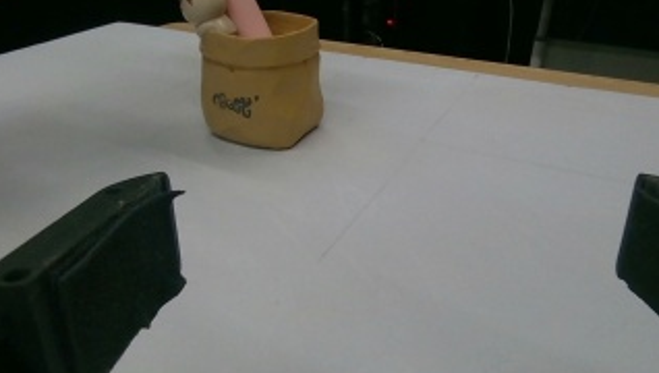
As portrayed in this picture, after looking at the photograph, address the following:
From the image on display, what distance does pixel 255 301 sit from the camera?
0.643 ft

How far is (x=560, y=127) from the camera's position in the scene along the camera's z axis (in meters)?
0.310

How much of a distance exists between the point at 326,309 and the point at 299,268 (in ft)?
0.093

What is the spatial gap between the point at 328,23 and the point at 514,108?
149.2 centimetres

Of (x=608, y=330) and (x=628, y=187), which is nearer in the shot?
(x=608, y=330)

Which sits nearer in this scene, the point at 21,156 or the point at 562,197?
the point at 562,197

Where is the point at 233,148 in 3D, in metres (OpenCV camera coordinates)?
(-0.065, -0.026, 0.311)

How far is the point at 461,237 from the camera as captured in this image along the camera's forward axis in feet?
0.722

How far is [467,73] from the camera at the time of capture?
1.346 feet

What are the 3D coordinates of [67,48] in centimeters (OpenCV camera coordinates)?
(-30.5, -16.1, 54.1)

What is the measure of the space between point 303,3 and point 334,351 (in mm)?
1569

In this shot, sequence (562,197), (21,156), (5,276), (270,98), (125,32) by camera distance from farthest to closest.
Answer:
(125,32) → (21,156) → (270,98) → (562,197) → (5,276)

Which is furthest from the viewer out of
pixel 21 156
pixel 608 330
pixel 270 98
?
pixel 21 156

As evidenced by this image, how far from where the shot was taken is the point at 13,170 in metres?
0.303

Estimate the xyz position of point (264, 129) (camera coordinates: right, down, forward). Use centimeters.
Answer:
(-4.2, -3.7, 29.6)

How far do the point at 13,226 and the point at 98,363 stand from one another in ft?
0.740

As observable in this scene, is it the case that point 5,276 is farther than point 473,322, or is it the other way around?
point 473,322

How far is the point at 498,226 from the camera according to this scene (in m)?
0.225

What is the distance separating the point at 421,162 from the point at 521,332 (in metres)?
0.132

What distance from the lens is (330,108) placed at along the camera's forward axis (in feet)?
1.177

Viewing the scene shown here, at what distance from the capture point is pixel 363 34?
6.353 ft

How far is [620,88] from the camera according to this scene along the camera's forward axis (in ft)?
1.296

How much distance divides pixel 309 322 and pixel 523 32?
1.614 m
